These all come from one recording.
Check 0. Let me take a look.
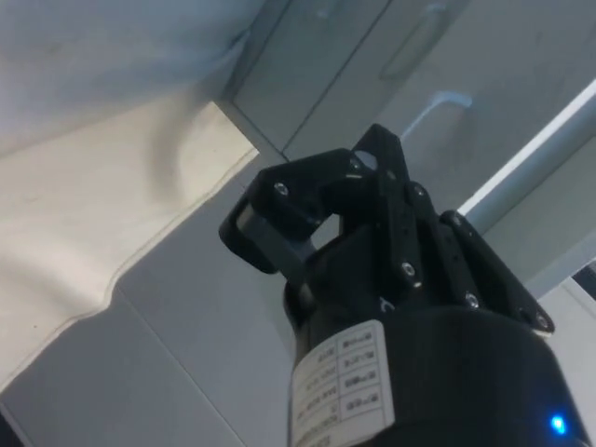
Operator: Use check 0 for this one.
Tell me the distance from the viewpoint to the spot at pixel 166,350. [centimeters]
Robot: Somewhere near 137.6 centimetres.
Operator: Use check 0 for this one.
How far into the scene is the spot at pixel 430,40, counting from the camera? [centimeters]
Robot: About 44.9 centimetres from the camera.
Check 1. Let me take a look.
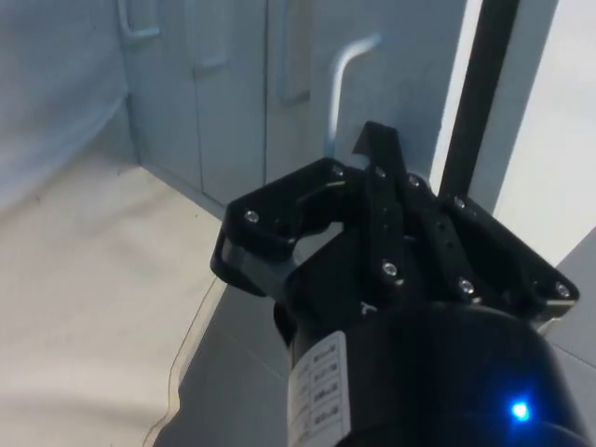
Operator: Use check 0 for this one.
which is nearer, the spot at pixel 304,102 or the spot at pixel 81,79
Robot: Looks like the spot at pixel 81,79.
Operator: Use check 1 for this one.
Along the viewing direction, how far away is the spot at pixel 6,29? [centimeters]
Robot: I'd say 40.0 centimetres.
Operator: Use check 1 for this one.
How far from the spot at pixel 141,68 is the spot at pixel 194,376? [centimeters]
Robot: Approximately 125.2 centimetres.
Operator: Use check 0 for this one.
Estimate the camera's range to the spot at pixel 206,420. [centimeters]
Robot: The spot at pixel 206,420 sits about 135.8 centimetres away.
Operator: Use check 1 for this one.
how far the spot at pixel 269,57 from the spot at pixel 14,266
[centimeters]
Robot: About 29.8 centimetres apart.
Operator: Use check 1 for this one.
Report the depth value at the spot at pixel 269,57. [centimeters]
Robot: 34.9 centimetres.
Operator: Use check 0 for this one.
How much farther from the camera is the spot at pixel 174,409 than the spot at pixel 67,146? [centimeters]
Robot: That's about 91.4 centimetres.
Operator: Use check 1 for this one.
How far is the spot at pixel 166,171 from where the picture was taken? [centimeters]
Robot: About 51.4 centimetres from the camera.
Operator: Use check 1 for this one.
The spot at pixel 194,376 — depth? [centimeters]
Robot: Around 158.7 centimetres.
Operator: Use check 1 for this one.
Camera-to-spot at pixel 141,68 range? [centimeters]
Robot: It's about 46.8 centimetres away.
